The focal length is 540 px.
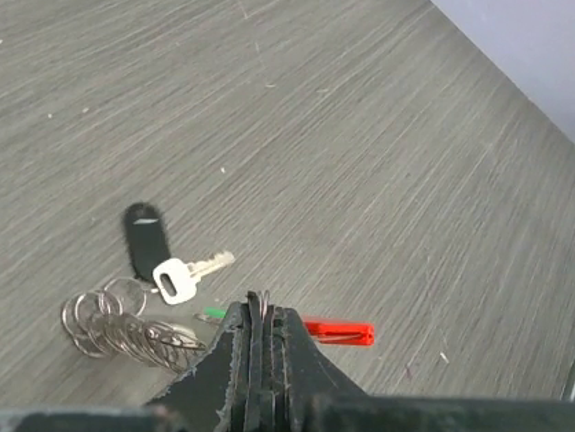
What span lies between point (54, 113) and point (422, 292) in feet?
0.87

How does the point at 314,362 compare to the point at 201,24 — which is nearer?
the point at 314,362

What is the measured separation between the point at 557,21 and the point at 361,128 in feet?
0.93

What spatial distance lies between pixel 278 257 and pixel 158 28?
0.621ft

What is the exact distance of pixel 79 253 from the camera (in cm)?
28.1

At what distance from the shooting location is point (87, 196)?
30.1cm

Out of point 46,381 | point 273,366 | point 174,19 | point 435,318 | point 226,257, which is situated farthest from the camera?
point 174,19

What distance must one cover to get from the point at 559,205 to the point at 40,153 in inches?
17.80

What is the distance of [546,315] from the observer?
16.89 inches

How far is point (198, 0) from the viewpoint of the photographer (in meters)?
0.43

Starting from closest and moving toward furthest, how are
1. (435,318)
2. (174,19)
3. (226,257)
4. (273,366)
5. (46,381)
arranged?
(273,366) → (46,381) → (226,257) → (435,318) → (174,19)

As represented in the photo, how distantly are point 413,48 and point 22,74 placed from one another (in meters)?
0.36

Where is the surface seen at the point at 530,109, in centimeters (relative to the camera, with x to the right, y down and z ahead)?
(25.7, -11.2, 58.4)

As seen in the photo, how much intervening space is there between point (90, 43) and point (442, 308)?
0.980 feet

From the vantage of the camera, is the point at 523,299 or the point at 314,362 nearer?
the point at 314,362

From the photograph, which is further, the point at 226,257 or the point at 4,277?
the point at 226,257

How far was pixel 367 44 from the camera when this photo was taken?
0.50 metres

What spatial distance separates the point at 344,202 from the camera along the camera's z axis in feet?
1.27

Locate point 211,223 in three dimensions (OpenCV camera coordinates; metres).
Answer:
(-0.047, 0.005, 0.329)

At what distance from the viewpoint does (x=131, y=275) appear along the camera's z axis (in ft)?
0.95

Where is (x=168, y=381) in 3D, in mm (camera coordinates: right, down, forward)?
(-61, 85, 269)

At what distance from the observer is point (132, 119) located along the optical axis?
1.121ft

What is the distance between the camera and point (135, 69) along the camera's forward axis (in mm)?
363
